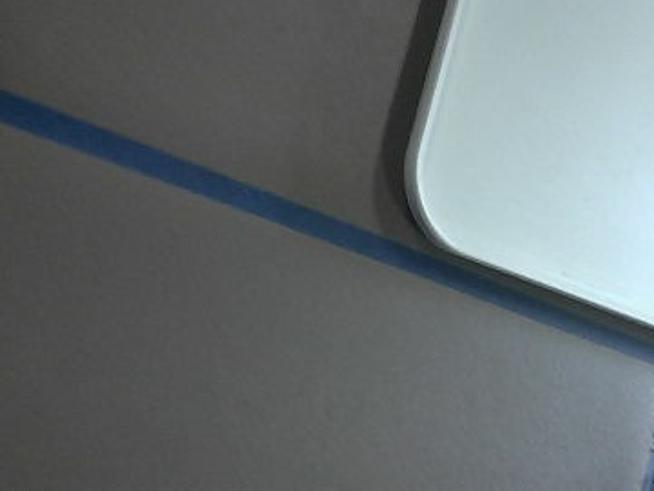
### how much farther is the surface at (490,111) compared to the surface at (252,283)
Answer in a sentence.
That's about 5.6 cm.

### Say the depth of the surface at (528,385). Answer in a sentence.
It's 37.7 cm away.

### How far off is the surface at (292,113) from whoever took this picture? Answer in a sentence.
It's roughly 30.6 cm from the lens.

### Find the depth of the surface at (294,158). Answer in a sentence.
It's roughly 30.6 cm from the lens.

